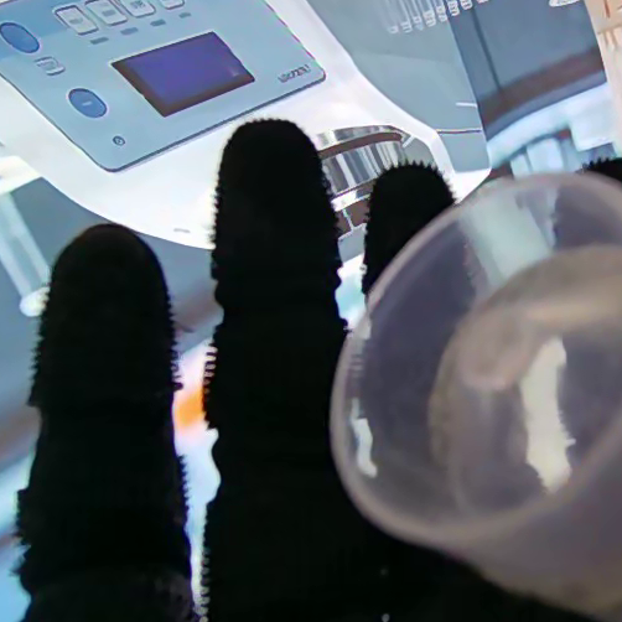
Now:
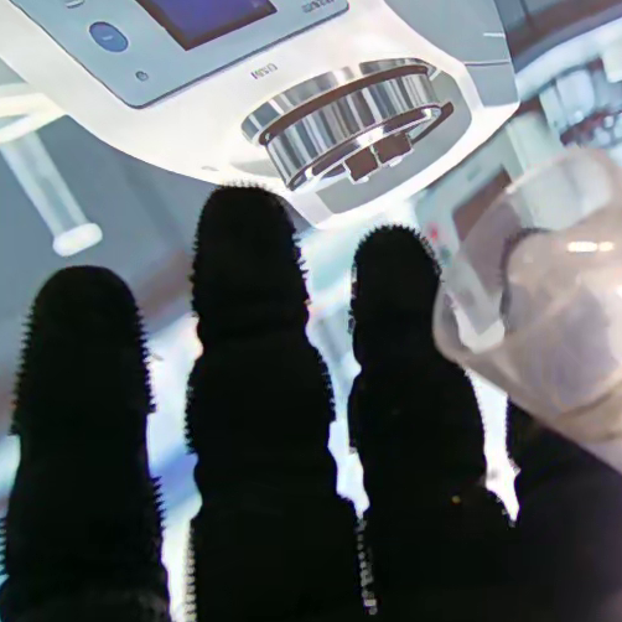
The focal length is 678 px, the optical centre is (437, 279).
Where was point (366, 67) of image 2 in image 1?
[340, 134]
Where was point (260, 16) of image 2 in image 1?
[238, 85]
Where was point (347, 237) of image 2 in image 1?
hidden
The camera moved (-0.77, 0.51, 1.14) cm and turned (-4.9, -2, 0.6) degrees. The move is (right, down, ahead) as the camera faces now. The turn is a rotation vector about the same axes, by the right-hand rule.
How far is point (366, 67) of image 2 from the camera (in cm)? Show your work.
Match in image 1: (340, 134)
Lens distortion: small
With the camera's turn undone = (340, 134) rotated by (4.9, 2, -0.6) degrees = (360, 74)
Parallax in y = 74 - 67 = 7 px, too small to triangulate
Estimated depth: about 82.4 cm
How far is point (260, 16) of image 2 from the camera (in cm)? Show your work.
Match in image 1: (238, 85)
Lens distortion: small
With the camera's turn undone = (238, 85) rotated by (4.9, 2, -0.6) degrees = (256, 25)
Parallax in y = 25 - 16 = 9 px, too small to triangulate
Estimated depth: about 71.0 cm
